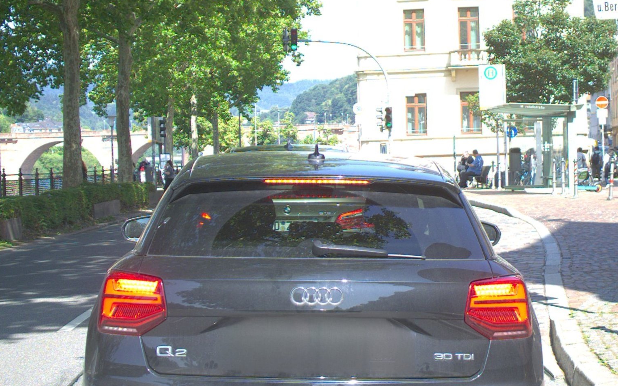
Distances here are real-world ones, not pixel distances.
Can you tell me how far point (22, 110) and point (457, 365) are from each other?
48.7 metres

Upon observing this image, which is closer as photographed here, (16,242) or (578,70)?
(16,242)

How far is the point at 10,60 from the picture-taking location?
44.6 m

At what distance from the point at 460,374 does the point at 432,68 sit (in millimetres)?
64268

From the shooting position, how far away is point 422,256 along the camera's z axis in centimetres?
538

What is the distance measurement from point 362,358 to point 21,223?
22818 mm

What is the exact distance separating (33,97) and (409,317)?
45320 mm

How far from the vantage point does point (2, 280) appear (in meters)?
18.2

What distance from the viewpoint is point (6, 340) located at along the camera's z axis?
11.7 metres

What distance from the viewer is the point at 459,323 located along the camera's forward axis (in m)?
5.09

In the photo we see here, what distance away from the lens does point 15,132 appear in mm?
42660

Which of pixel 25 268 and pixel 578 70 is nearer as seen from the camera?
pixel 25 268

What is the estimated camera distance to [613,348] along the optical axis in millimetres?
9299

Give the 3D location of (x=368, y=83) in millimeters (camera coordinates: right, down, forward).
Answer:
(2932, -5400, 68841)

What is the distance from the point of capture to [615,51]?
4352 cm

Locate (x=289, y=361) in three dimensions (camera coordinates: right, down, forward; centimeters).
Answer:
(-7, 61, 505)

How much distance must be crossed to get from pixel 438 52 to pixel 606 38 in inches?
1014

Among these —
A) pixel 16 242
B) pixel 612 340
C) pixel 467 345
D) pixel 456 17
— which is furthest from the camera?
pixel 456 17

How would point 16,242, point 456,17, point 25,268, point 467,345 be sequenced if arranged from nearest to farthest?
point 467,345 → point 25,268 → point 16,242 → point 456,17

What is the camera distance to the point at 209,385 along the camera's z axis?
4.90m

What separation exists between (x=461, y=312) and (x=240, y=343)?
2.56ft

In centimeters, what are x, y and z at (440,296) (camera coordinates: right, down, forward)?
(46, 36, 488)

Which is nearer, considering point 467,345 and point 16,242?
point 467,345
